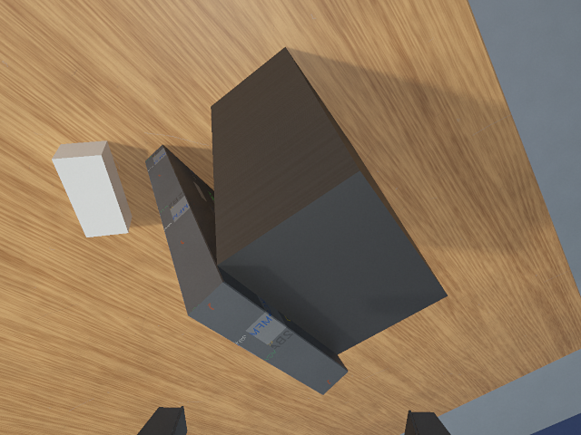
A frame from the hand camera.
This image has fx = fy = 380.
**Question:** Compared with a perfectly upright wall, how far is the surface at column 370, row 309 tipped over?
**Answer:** 90 deg.

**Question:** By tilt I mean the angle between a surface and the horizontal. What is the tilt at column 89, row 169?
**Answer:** 0 deg.

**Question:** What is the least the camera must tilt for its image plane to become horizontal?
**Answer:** 40 deg.

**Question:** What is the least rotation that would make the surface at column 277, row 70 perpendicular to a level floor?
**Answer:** 0 deg.

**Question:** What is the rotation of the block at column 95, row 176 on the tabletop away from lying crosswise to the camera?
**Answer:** 90 deg.

